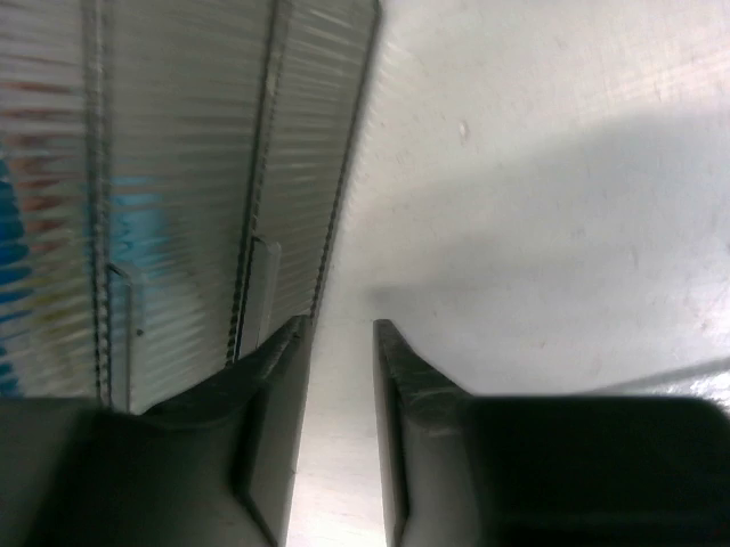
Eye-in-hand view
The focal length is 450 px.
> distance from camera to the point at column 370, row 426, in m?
0.22
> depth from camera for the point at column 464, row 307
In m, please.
0.18
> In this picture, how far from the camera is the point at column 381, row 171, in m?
0.18
